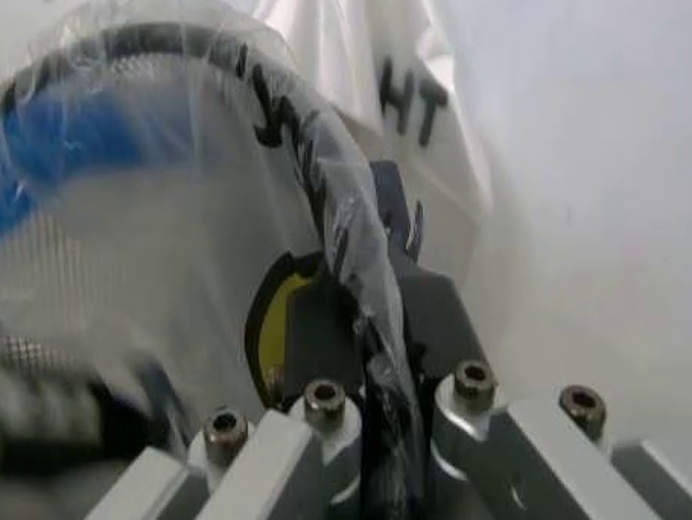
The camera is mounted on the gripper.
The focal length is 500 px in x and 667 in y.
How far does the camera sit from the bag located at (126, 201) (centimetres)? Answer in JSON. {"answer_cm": 17.3}
